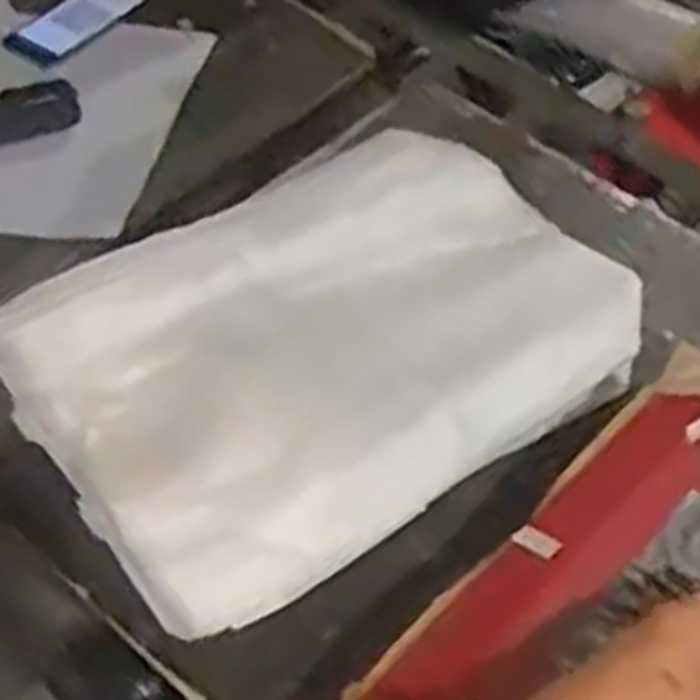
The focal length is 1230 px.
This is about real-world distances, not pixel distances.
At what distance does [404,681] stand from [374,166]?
18.17 inches

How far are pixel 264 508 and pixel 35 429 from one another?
0.554ft

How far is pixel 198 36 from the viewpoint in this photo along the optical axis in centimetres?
117.1

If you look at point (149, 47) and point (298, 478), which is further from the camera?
point (149, 47)

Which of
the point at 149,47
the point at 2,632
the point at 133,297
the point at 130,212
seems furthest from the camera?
the point at 2,632

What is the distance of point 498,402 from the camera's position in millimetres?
832

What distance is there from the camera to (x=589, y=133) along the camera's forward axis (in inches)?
43.03

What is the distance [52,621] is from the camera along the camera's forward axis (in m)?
1.522

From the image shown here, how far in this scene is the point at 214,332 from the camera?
0.888 m

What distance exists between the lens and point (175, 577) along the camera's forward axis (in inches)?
28.68

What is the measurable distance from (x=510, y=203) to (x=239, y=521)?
0.346 metres

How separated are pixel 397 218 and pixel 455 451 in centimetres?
21.4

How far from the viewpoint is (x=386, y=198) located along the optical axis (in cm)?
95.4

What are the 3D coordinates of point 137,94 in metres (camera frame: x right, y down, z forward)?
(-0.186, -0.225, 1.102)

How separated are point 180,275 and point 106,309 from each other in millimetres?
59

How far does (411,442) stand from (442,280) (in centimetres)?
14.7

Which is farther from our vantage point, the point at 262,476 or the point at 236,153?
the point at 236,153

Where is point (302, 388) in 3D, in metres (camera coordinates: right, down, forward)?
(-0.033, 0.027, 0.858)

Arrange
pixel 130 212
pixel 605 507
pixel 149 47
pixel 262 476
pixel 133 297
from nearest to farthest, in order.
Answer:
pixel 605 507 → pixel 262 476 → pixel 133 297 → pixel 130 212 → pixel 149 47

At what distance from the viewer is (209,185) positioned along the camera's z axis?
107.2 cm

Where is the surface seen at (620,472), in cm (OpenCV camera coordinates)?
(14.9, 6.8, 66.9)

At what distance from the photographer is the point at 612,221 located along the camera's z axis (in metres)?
0.990

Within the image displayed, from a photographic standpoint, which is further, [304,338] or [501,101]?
[501,101]
